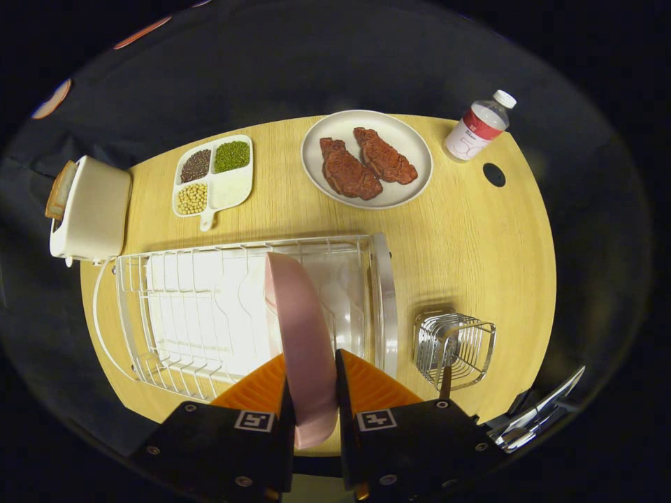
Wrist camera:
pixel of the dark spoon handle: (446,381)
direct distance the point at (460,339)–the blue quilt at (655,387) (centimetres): blue quilt not visible
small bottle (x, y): (479,126)
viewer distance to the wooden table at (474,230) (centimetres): 31.6
